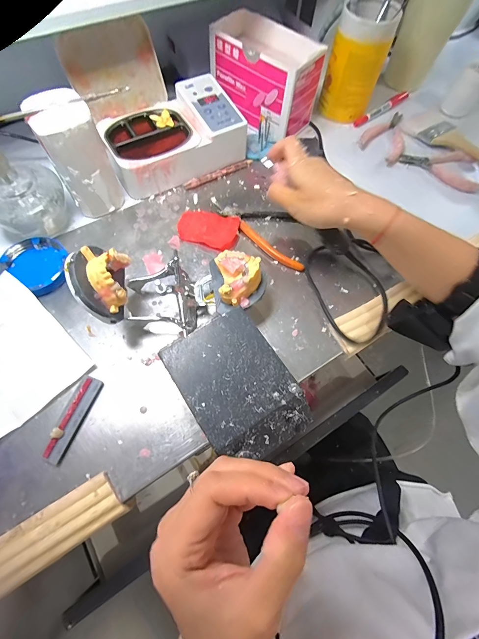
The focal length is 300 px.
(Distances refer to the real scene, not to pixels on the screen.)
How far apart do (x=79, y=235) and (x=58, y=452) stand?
0.265m

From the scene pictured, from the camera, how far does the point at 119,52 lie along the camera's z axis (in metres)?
0.408

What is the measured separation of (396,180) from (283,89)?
22.4 cm

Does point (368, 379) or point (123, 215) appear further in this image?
point (368, 379)

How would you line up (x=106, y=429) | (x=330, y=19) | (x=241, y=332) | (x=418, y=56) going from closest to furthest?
(x=241, y=332)
(x=106, y=429)
(x=330, y=19)
(x=418, y=56)

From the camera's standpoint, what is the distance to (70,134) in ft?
0.997

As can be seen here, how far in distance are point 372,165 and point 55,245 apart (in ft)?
1.579

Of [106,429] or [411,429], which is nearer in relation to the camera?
[106,429]

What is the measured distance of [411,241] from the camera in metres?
0.281

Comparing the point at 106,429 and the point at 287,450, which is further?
the point at 287,450

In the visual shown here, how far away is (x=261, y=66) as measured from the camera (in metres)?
0.408

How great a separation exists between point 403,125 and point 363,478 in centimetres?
57.8

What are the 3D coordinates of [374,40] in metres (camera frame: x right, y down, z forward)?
(0.187, -0.386, 0.409)

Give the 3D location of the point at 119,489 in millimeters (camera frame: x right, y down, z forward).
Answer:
(-112, 158, 275)

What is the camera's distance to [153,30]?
1.621ft

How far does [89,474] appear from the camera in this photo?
0.913 ft

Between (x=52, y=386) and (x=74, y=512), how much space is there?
0.122m

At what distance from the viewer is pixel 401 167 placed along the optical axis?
474mm

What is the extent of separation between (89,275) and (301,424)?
0.723ft

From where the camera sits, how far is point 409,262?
29.6 centimetres

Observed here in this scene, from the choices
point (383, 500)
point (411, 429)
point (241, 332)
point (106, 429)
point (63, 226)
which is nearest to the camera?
point (241, 332)

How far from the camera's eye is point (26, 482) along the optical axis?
0.274m

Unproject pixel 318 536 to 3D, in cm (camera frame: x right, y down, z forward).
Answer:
(10.2, 28.2, 38.3)
